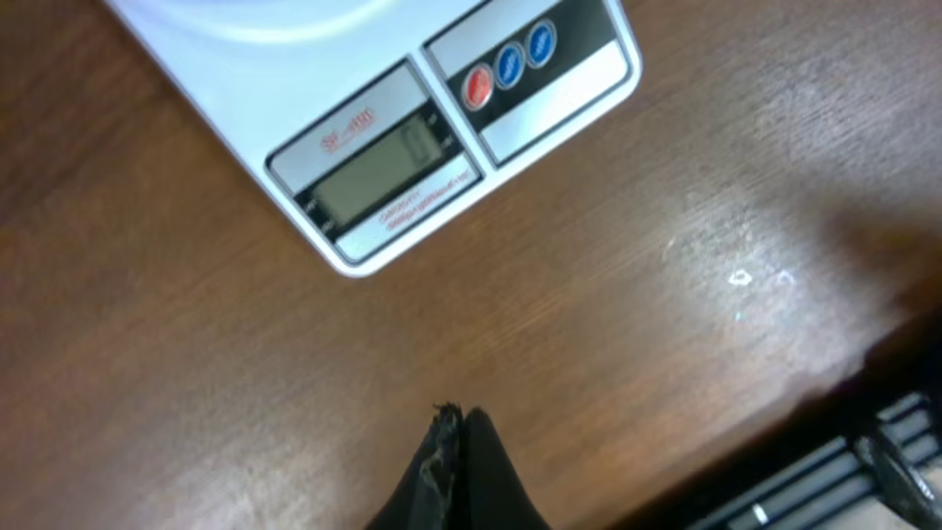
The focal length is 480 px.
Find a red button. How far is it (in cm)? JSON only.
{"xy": [479, 81], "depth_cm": 18.4}
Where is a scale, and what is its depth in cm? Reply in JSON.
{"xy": [384, 103], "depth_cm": 18.0}
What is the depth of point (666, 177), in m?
0.226
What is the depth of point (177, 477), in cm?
23.8
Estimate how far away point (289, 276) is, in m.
0.216
